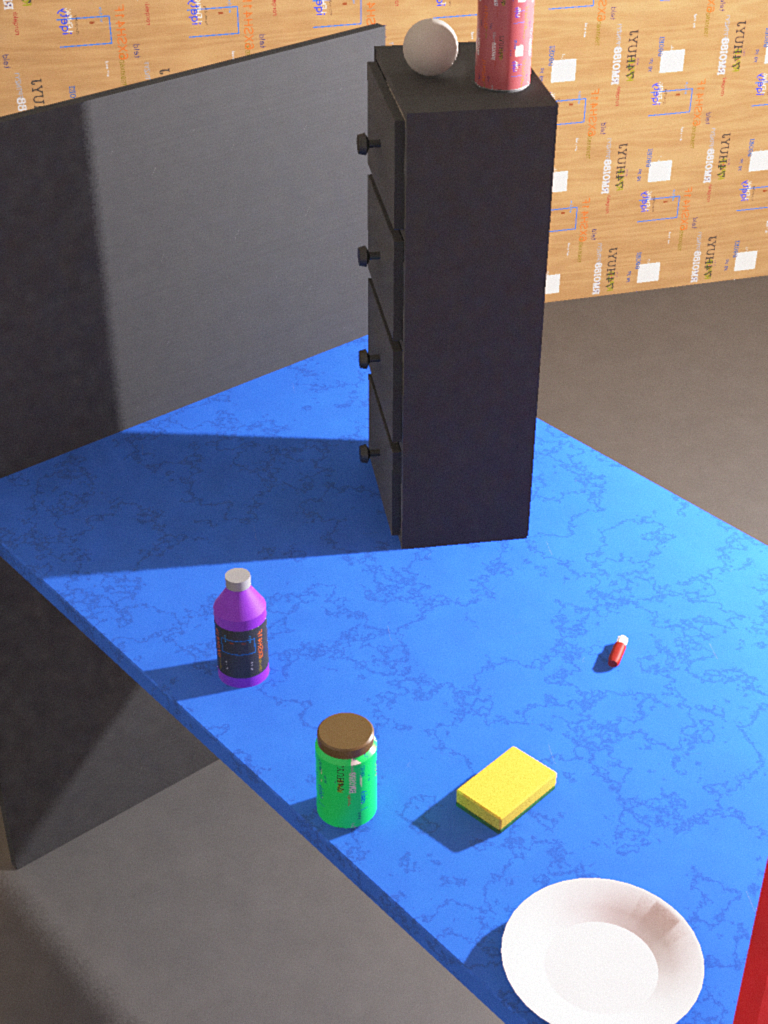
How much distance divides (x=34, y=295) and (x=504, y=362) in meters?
0.684

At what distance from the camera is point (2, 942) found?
2.493 metres

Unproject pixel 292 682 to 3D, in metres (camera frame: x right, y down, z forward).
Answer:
(-0.112, 0.209, 1.857)

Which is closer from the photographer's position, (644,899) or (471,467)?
(644,899)

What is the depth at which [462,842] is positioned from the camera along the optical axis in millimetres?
1640

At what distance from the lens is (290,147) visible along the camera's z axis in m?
2.316

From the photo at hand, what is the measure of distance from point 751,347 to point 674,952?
2940 mm

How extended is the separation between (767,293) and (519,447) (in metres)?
2.702

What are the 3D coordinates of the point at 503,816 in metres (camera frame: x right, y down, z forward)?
(0.130, 0.330, 1.639)

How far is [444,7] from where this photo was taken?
12.675 feet

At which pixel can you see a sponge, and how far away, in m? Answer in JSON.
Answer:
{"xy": [506, 789], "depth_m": 1.671}

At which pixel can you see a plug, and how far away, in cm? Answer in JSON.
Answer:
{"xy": [617, 651], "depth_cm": 188.5}

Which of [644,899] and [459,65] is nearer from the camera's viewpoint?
[644,899]

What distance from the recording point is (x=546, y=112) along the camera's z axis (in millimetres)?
1763

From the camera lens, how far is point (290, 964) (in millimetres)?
2458

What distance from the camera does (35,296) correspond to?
2133 mm

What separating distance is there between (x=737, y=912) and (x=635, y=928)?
11.3cm

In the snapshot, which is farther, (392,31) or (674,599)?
(392,31)

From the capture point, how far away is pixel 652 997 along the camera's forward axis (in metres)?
1.467
